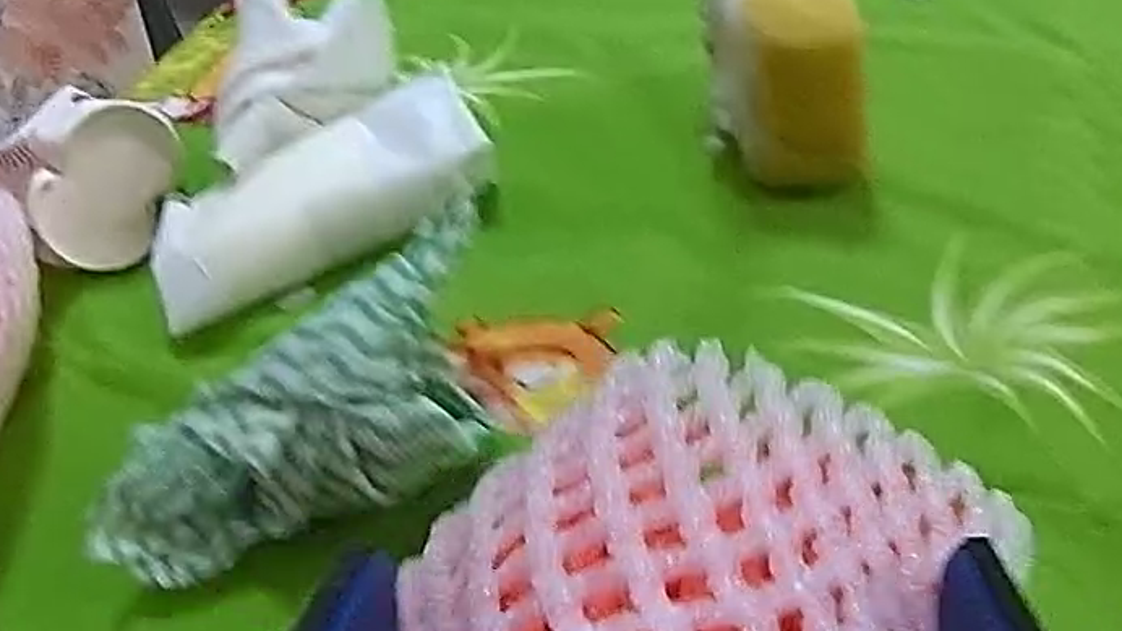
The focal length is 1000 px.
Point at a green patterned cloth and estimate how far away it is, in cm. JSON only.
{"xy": [351, 409], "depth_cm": 17.0}
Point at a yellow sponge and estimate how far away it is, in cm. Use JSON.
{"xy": [774, 0], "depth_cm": 20.7}
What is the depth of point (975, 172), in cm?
23.0
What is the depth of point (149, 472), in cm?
17.5
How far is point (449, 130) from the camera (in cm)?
24.3
